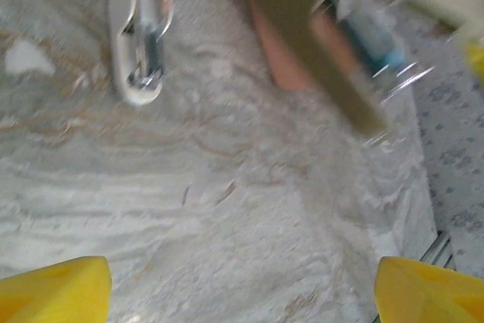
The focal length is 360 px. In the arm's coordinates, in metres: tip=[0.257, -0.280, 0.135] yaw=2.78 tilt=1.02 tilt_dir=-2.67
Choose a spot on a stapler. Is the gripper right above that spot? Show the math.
Stapler: at (140, 41)
Where the gripper would land: (60, 255)
Gap right in the picture ≈ 0.022 m
Gap up in the picture ≈ 0.114 m
Picture right, in the arm's axes = (cos(yaw), sin(yaw)) = (cos(2.78), sin(2.78)) = (-0.935, 0.354)
Picture up, in the arm's axes = (-sin(yaw), cos(yaw)) = (-0.354, -0.935)
Move = gap right · picture right + gap up · picture up = 0.022 · (-0.935, 0.354) + 0.114 · (-0.354, -0.935) = (-0.061, -0.099) m
Goal = tip + move = (0.257, -0.280) + (-0.061, -0.099) = (0.196, -0.379) m
Distance to move = √((-0.061)² + (-0.099)²) = 0.116 m
Lined up (within 0.02 m)? 0.116 ≥ 0.02, so no
